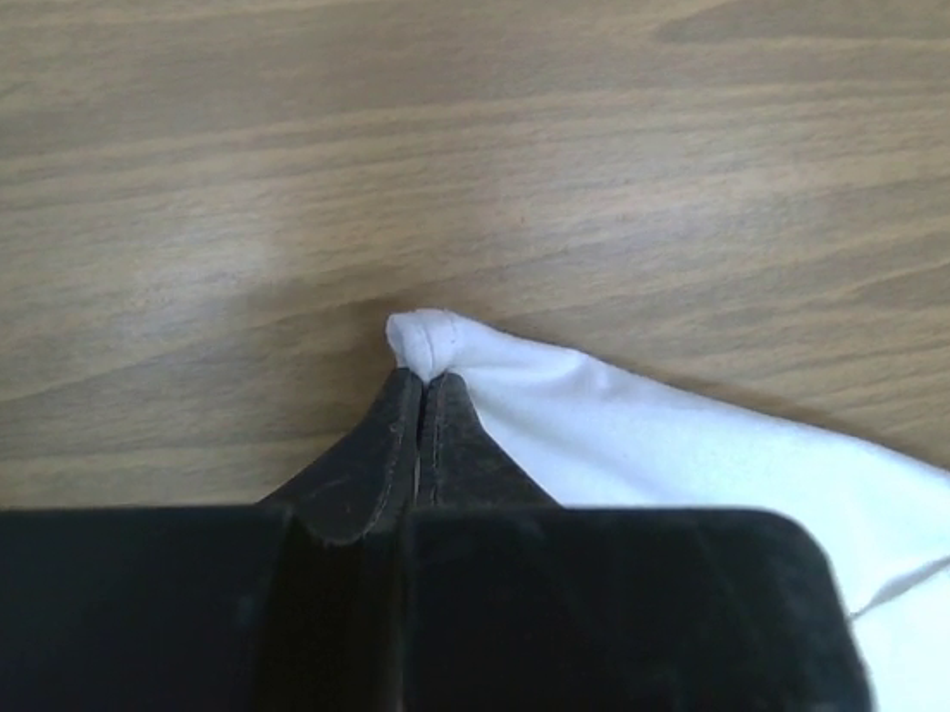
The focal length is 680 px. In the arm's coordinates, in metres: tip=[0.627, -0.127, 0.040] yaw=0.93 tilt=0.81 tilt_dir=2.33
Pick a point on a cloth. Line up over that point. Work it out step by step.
Cloth: at (907, 532)
Where the gripper would land: (429, 382)
Gap right in the picture ≈ 0.007 m
Gap up in the picture ≈ 0.017 m (measured in the arm's xy plane; from this camera angle, the point appears below the landing spot)
Picture right, in the arm's axes = (cos(yaw), sin(yaw)) = (cos(0.93), sin(0.93)) = (0.598, 0.802)
Picture up, in the arm's axes = (-sin(yaw), cos(yaw)) = (-0.802, 0.598)
Move = gap right · picture right + gap up · picture up = 0.007 · (0.598, 0.802) + 0.017 · (-0.802, 0.598) = (-0.009, 0.016) m
New position = tip + move = (0.627, -0.127) + (-0.009, 0.016) = (0.618, -0.111) m
Distance to move = √((-0.009)² + 0.016²) = 0.018 m
Lined up to begin with (within 0.02 m)? 0.018 < 0.02, so yes
